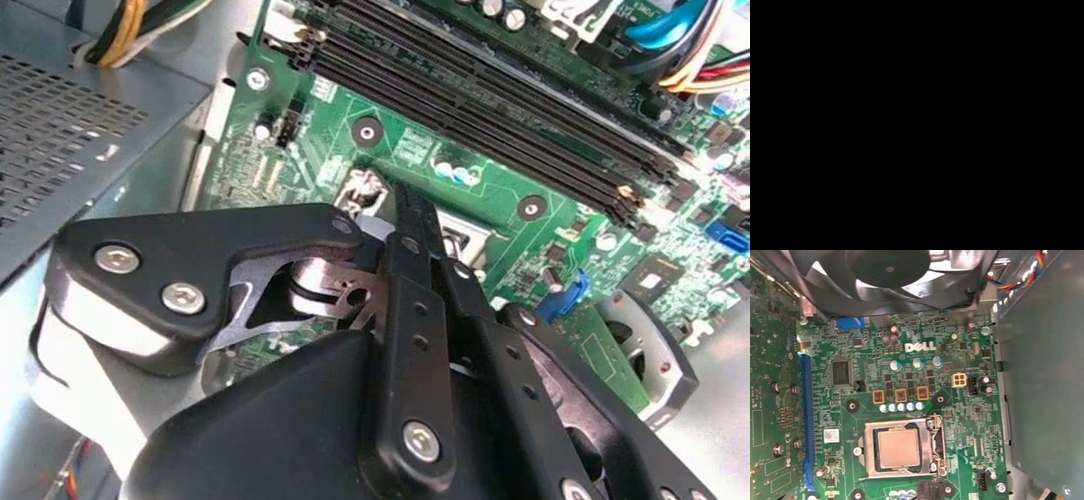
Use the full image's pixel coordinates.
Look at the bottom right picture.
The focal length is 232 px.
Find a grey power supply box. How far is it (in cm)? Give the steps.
Location: (1047, 373)
Edge pixels: (1048, 266), (1048, 487)
Size in pixels = 487 − 266 = 221 px
True size ≈ 13.1 cm
Depth = focal length × true size ÷ size in pixels = 232 × 13.1 ÷ 221 = 13.8 cm
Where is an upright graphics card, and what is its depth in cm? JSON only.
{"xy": [768, 383], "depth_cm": 14.5}
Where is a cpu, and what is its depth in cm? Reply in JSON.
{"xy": [899, 448], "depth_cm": 18.8}
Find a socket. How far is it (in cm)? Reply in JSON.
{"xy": [937, 448], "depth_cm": 19.0}
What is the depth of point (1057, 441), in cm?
13.1
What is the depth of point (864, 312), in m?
0.146
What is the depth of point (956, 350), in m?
0.198
